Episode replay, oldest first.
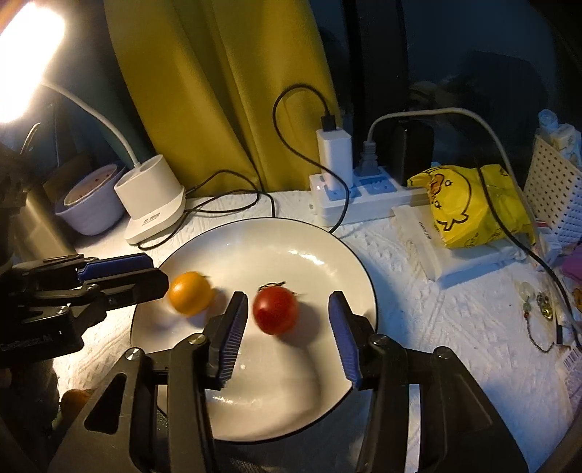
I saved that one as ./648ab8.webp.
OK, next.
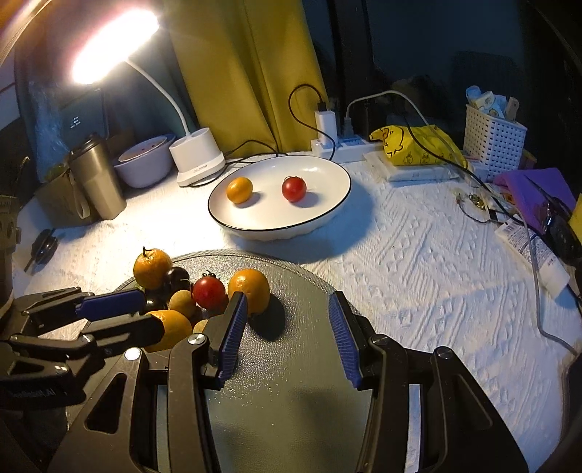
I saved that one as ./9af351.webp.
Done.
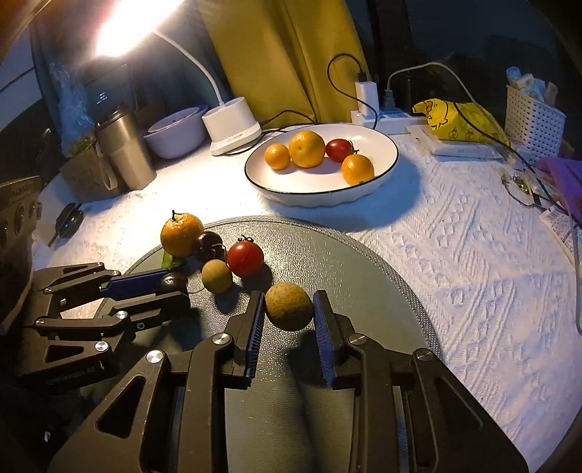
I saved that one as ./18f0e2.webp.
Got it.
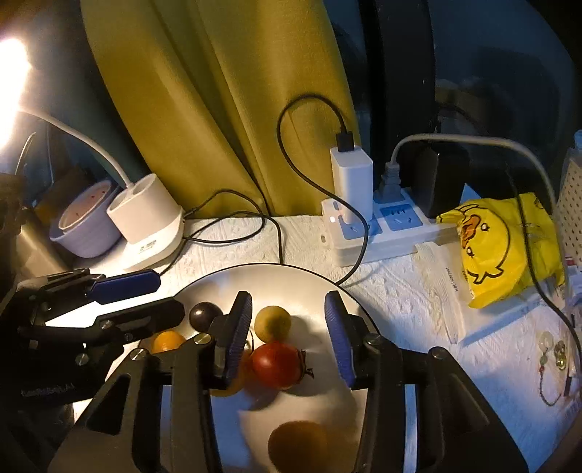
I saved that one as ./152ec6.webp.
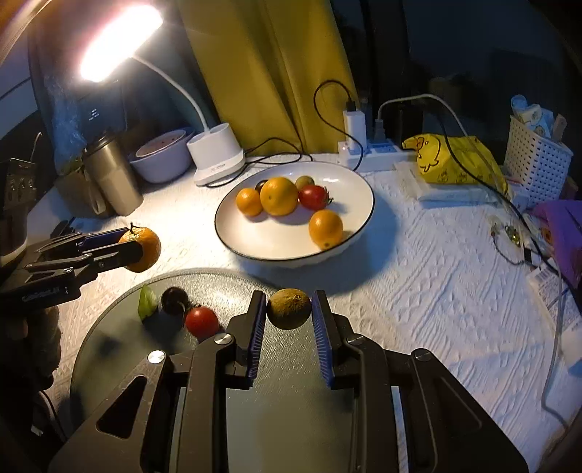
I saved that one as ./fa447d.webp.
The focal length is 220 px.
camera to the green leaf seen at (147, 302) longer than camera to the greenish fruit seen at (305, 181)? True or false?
False

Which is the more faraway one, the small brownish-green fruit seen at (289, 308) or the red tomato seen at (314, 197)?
red tomato

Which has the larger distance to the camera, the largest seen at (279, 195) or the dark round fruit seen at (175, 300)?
largest

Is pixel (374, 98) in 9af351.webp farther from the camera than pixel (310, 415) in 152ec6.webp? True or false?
True

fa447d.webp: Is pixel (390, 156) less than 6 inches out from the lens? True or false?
False

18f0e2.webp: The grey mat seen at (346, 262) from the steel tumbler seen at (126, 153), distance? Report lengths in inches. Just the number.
15.6

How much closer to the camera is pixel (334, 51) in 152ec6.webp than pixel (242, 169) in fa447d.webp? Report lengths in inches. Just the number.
10.8

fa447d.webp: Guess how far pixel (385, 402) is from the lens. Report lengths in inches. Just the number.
1.8

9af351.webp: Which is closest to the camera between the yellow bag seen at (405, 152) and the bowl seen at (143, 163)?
yellow bag

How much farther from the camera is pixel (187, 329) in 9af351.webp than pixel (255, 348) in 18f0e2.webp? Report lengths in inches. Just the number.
2.2

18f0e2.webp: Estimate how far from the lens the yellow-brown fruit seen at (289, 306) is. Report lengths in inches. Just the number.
4.3

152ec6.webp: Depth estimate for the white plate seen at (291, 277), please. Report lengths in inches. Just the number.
6.4

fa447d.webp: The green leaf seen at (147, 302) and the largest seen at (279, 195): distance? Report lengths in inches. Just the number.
7.3

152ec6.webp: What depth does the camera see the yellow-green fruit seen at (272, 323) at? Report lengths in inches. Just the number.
5.5

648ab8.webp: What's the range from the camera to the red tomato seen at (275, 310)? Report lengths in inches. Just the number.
5.3

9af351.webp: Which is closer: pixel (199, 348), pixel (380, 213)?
pixel (199, 348)

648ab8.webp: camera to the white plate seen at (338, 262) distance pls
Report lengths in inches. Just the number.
6.4

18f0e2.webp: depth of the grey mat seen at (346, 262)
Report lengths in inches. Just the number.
6.4

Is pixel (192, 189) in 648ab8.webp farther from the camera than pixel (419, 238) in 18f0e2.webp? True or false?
True

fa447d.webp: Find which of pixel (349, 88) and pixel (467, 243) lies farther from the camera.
pixel (349, 88)

